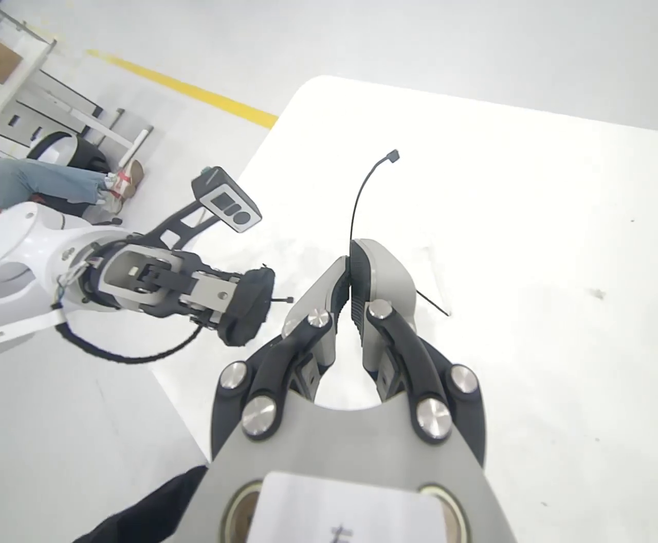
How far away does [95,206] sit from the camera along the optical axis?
6.126ft

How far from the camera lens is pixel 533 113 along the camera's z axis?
28.0 centimetres

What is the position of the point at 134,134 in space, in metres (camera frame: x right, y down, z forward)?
(-1.959, -1.087, 2.092)

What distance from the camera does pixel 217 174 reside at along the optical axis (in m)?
0.220

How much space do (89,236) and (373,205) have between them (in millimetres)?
296

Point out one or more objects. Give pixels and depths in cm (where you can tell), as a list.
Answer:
- short black stub [285,299]: 32.7 cm
- white table [513,206]: 26.2 cm
- thin black zip tie [359,196]

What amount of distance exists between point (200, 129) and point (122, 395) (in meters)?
1.838

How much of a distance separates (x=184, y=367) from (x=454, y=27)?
71.32 inches

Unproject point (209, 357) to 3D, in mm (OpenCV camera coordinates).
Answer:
(-210, 156, 345)

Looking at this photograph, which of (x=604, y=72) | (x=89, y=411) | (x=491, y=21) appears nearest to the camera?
(x=604, y=72)

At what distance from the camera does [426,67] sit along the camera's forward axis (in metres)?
1.203

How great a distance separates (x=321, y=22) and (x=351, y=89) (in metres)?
1.829

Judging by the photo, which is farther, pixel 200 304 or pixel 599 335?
pixel 599 335

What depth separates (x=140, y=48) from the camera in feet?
8.635

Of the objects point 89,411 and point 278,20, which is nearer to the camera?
point 89,411

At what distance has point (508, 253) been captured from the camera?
9.88 inches

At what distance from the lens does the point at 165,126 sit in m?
1.955

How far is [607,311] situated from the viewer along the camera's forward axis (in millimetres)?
210
